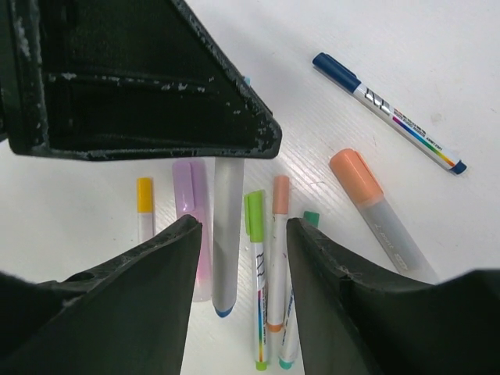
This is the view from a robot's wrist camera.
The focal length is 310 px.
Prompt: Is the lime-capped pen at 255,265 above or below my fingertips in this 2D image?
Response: below

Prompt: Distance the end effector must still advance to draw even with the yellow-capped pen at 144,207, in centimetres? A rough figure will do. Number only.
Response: 7

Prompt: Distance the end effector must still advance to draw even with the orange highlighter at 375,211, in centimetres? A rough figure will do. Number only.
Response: 5

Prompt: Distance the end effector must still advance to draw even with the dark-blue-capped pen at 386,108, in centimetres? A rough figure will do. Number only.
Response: 11

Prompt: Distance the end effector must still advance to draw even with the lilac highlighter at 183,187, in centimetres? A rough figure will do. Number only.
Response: 8

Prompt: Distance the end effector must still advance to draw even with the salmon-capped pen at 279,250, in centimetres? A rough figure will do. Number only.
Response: 4

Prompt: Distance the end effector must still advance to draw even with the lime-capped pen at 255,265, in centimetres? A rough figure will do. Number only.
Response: 3

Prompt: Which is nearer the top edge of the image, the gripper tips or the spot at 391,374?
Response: the gripper tips

